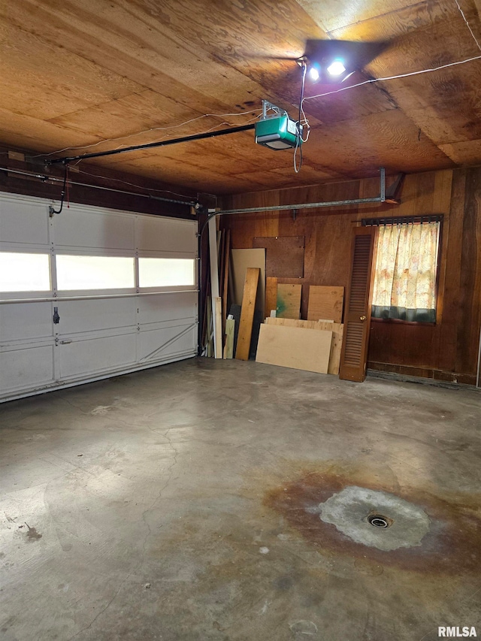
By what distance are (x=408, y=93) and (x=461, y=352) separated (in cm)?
344

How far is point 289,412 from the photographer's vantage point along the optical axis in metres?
4.28

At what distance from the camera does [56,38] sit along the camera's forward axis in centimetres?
228

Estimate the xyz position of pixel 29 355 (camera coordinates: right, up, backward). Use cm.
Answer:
(-245, -40, -466)

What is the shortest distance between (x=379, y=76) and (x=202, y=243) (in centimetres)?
456

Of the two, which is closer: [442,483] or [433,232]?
[442,483]

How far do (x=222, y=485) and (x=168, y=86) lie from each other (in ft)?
9.37

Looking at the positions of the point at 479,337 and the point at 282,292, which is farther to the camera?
the point at 282,292

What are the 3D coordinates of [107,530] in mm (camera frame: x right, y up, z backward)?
(-775, -1225, -2350)

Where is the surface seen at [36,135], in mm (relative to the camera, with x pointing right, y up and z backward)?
(-2017, 1828, -3975)

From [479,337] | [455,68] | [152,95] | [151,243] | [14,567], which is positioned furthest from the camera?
[151,243]

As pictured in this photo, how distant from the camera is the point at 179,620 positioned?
175 centimetres

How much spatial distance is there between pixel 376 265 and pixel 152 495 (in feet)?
14.1

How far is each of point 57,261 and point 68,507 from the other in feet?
10.4

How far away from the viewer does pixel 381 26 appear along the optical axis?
212cm

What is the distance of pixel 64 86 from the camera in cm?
289

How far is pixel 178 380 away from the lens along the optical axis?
5516 mm

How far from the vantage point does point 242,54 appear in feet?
7.93

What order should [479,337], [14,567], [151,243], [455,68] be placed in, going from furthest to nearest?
[151,243] → [479,337] → [455,68] → [14,567]

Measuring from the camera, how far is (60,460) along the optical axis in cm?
319

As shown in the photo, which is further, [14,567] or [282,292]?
[282,292]

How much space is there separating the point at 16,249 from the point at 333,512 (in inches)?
162

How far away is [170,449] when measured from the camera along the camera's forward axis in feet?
11.2
